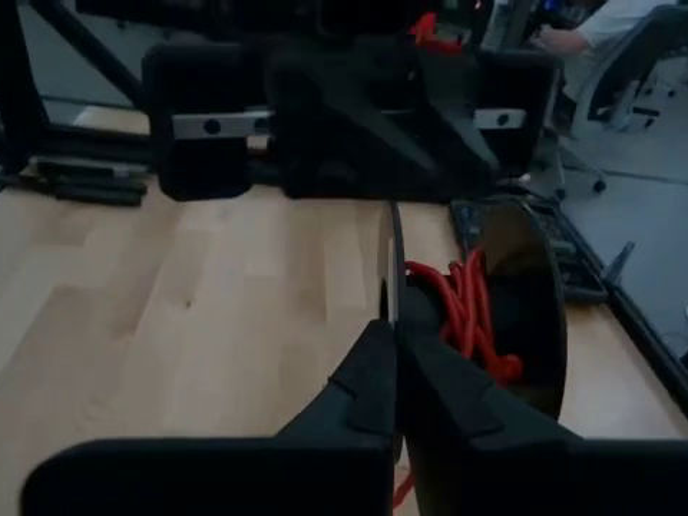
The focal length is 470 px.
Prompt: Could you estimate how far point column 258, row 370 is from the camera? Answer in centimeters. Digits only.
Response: 40.1

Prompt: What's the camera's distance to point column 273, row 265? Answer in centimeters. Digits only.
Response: 51.2

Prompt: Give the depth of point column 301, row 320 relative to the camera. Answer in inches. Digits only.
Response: 18.0

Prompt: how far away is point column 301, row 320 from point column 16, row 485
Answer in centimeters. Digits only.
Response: 24.7

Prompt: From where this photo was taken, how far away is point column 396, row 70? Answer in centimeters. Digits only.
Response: 20.7

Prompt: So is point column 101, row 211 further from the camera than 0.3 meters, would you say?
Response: Yes

